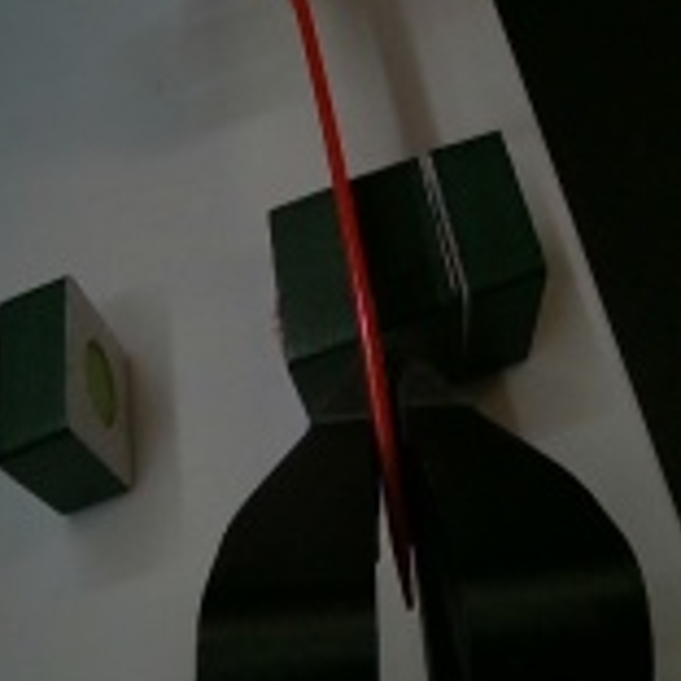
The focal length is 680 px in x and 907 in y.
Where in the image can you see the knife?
[325, 115]

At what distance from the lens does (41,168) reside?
0.778ft

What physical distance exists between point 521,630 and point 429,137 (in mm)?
151

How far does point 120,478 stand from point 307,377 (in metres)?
0.060

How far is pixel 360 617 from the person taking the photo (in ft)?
0.241

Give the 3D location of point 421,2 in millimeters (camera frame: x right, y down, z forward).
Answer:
(28, -88, 229)

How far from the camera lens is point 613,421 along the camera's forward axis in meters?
0.162

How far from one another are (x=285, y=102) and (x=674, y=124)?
4.79 inches

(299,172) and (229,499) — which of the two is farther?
(299,172)

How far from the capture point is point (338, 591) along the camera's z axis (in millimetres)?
75

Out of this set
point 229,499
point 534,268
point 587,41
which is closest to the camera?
point 534,268

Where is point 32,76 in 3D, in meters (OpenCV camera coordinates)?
(-0.117, -0.076, 0.257)

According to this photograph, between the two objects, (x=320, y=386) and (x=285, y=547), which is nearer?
(x=285, y=547)

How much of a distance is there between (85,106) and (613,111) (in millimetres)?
182

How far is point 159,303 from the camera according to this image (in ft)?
0.670

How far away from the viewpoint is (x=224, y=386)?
0.189 meters

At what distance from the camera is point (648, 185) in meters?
0.184

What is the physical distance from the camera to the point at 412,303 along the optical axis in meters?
0.145

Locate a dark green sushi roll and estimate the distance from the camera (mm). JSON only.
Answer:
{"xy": [412, 268], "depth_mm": 149}
